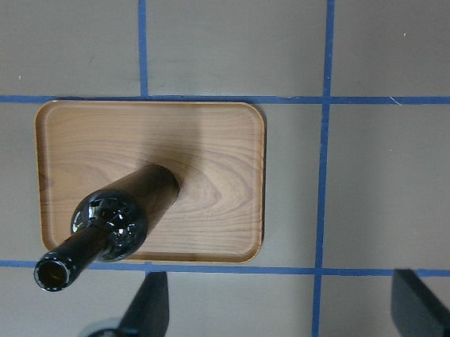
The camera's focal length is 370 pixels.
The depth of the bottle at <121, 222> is 339 millimetres.
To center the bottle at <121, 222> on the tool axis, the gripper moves 132 millimetres to the left and 31 millimetres down.
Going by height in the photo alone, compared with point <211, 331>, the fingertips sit higher.
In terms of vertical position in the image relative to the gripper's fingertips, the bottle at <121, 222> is further up.
